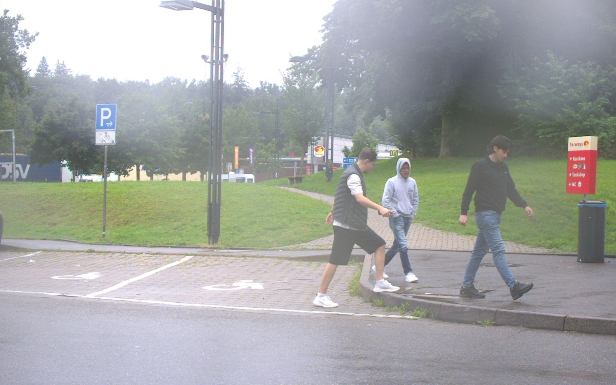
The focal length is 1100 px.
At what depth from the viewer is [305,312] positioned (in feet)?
42.4

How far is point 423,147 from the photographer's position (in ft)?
176

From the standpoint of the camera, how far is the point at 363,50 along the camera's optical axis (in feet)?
148

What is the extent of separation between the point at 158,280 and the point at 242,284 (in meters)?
1.38

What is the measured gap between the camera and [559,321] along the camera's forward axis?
1076cm

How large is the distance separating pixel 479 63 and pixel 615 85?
390 inches

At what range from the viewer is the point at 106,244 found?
80.5 ft

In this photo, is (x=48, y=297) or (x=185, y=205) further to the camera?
(x=185, y=205)

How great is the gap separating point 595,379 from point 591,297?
14.4 ft

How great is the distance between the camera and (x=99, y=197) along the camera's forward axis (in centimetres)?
3047

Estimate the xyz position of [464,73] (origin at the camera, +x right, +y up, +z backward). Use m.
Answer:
(6.62, 4.79, -46.04)

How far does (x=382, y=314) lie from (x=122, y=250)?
10.7 meters

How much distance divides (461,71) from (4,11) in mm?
24382

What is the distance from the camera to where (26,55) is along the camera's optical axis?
54848 millimetres

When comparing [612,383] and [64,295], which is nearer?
[612,383]

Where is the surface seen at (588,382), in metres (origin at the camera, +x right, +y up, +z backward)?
(2.15, -1.46, -8.34)

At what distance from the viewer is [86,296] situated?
48.8 feet

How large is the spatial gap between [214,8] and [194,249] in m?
4.96

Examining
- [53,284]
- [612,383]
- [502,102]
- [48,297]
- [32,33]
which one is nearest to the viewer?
[612,383]

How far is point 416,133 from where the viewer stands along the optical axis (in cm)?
5359

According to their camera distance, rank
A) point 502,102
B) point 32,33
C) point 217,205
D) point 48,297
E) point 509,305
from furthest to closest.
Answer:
point 32,33 > point 502,102 > point 217,205 > point 48,297 > point 509,305

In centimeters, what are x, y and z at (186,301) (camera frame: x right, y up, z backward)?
(-156, -147, -1437)

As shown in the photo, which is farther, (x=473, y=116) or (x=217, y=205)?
(x=473, y=116)
